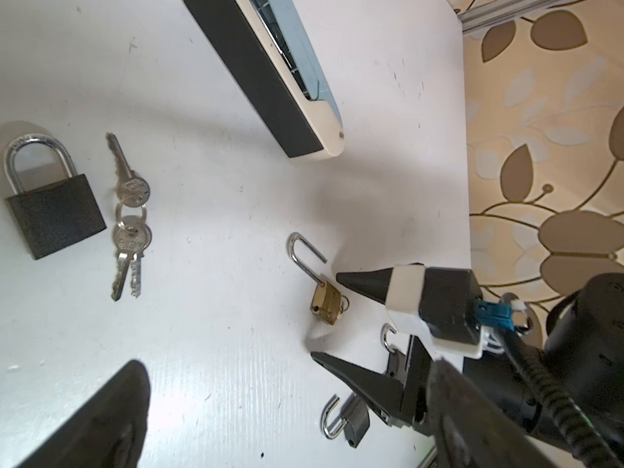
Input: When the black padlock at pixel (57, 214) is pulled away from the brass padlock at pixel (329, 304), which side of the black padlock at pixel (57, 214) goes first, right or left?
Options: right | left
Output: left
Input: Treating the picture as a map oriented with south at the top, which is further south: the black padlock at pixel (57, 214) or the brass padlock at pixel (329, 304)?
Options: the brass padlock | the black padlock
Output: the black padlock
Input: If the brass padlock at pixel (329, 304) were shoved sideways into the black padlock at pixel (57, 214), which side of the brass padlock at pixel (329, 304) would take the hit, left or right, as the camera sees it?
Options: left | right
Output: left
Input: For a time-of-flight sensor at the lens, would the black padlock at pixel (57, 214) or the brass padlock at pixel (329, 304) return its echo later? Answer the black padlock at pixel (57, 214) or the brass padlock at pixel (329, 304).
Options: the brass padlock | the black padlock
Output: the brass padlock
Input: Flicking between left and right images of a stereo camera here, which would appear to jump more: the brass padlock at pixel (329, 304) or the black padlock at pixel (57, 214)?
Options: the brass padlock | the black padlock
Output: the black padlock
